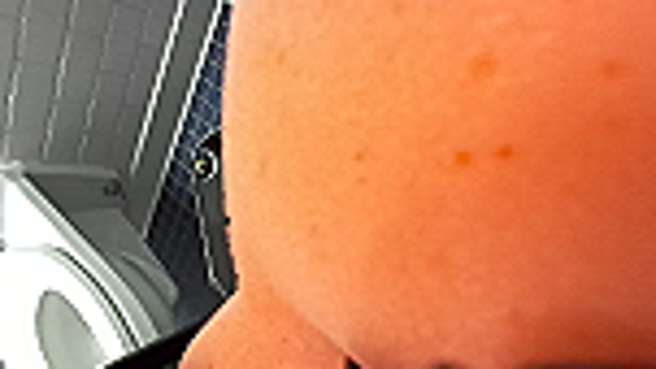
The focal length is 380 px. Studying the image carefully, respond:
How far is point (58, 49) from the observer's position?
91.5cm

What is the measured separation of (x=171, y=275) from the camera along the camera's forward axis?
4.201 ft

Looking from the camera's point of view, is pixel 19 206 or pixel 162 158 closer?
pixel 19 206

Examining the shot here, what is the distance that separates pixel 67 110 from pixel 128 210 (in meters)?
0.36

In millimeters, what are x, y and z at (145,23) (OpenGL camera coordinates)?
(-510, 450, -1058)

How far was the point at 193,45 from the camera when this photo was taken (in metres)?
1.11

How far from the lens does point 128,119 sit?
1.12 metres

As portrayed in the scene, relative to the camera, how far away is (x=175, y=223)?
1.25 m

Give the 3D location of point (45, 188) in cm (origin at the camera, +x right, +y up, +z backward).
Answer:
(-73.2, -1.1, -97.0)

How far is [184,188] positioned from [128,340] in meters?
0.53

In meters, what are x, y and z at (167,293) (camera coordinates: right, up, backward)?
(-0.416, -0.282, -0.972)

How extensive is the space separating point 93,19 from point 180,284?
0.82 meters

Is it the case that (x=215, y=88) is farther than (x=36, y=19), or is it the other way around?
(x=215, y=88)

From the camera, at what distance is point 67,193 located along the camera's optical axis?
1021 mm

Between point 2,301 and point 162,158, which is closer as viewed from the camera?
point 2,301

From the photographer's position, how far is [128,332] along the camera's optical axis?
2.543ft

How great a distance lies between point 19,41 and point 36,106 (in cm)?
15.1

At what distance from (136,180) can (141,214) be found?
135 mm

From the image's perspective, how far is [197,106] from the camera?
114.0cm

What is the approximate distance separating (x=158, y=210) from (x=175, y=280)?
0.24 meters

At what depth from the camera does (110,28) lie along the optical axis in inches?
39.10
